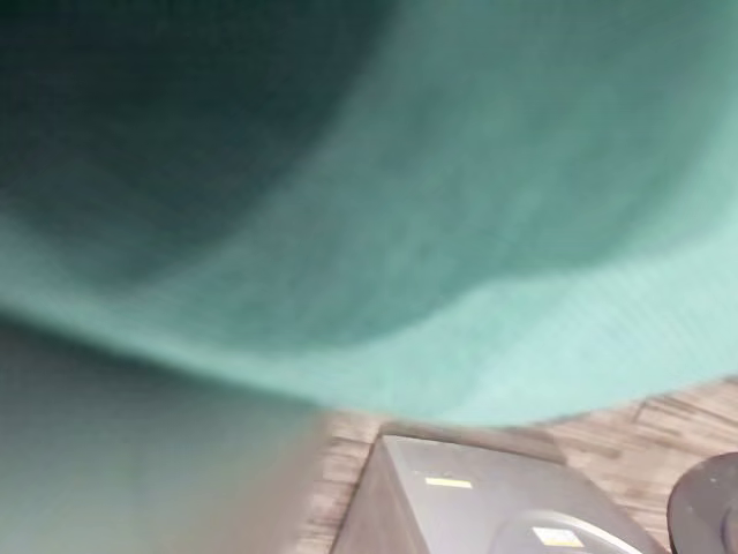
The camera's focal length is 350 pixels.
> Is the spot at pixel (674, 281) more distant from the camera than 5cm?
yep
> So which is further, the spot at pixel (571, 313) or the spot at pixel (37, 291)?
spot at pixel (571, 313)
> Is the spot at pixel (537, 327) less than 8cm out from the lens?
nope
> What depth does the camera see the spot at pixel (597, 314) at, in centimetres? Just the number.
9.0
